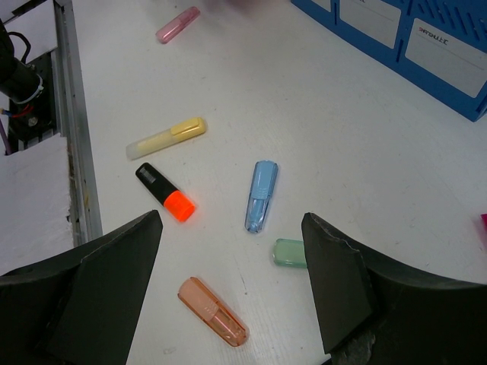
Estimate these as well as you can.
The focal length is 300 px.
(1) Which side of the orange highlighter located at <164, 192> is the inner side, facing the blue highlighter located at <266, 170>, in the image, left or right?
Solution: right
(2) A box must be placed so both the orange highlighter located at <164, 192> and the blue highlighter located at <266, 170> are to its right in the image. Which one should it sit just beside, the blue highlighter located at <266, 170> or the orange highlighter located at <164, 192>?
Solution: the orange highlighter
